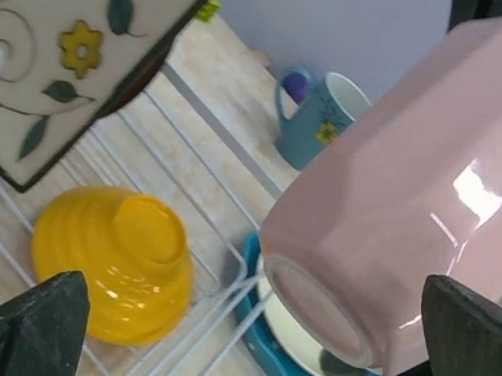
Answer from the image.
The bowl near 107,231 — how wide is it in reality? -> 10.4 cm
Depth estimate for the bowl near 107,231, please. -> 37.8 cm
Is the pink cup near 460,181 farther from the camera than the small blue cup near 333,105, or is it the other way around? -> the small blue cup
